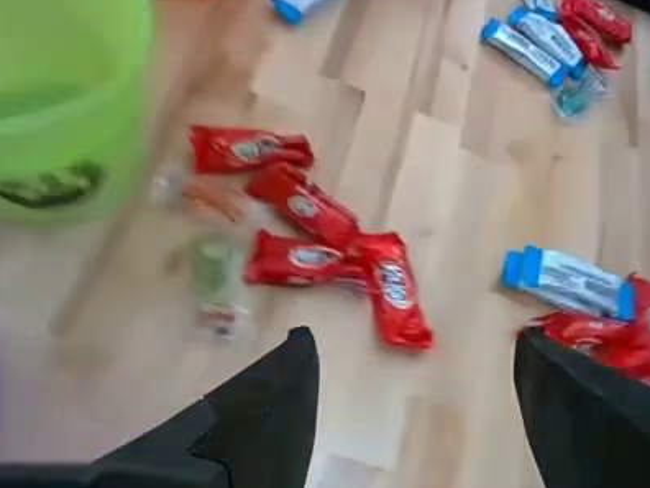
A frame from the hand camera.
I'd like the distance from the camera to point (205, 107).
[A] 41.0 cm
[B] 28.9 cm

[A] 41.0 cm

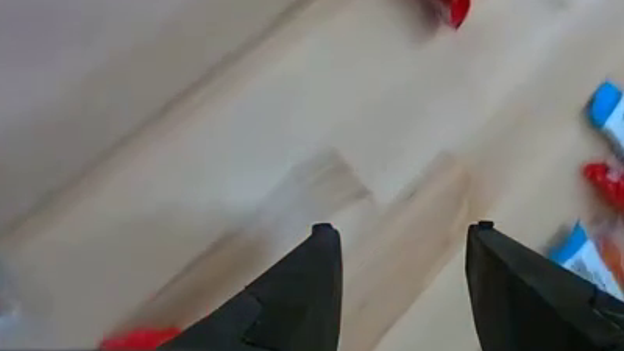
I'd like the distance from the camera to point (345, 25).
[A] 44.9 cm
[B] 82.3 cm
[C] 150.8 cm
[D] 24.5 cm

[D] 24.5 cm

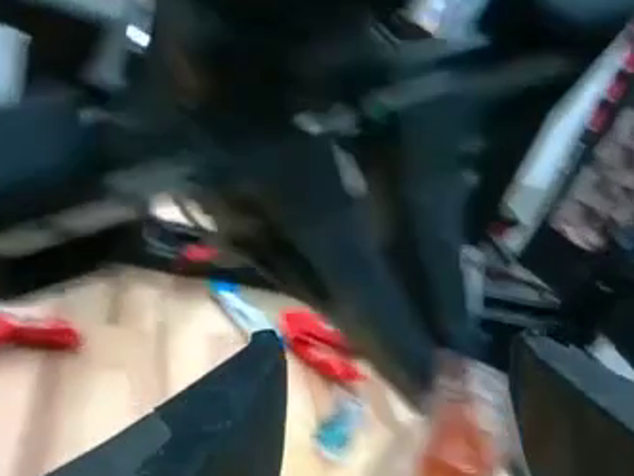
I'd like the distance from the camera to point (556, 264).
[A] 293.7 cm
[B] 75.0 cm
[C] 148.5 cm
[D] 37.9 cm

[A] 293.7 cm

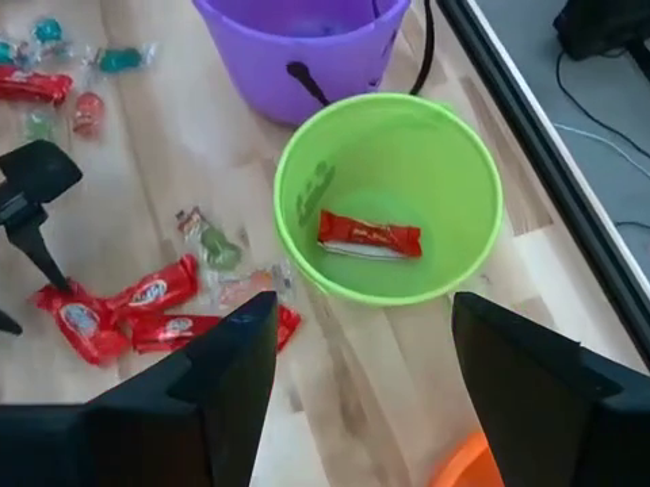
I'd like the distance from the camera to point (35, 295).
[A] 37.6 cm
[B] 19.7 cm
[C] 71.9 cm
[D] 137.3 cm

[A] 37.6 cm

